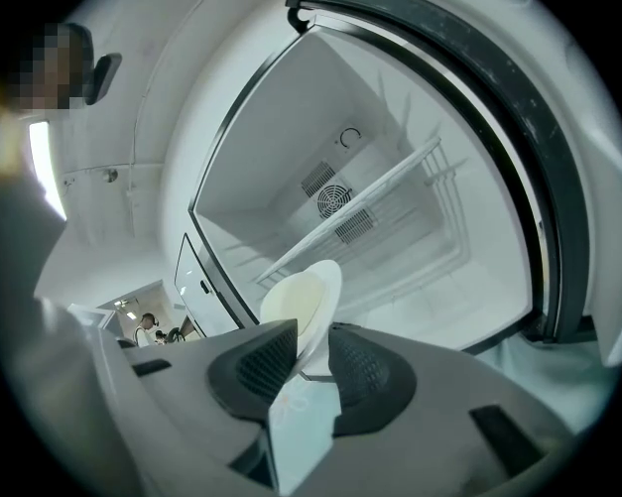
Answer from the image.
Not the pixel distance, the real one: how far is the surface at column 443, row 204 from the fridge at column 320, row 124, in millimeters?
about 279 millimeters

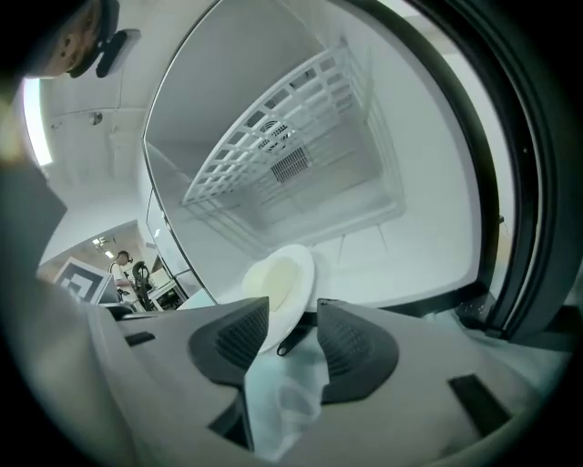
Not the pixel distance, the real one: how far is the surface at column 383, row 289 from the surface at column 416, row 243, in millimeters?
about 70 millimeters

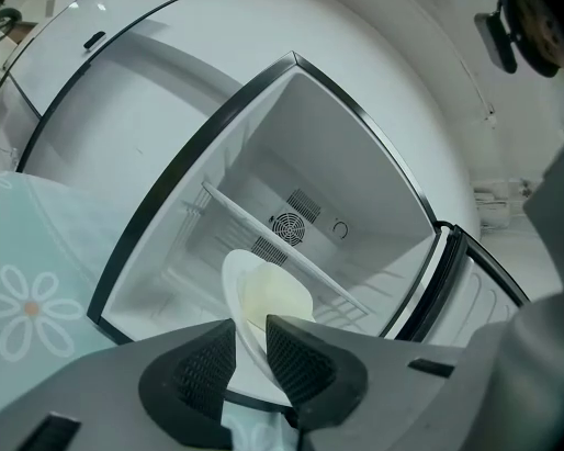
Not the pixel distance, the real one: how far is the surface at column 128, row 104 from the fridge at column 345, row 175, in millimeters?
about 1139 millimeters

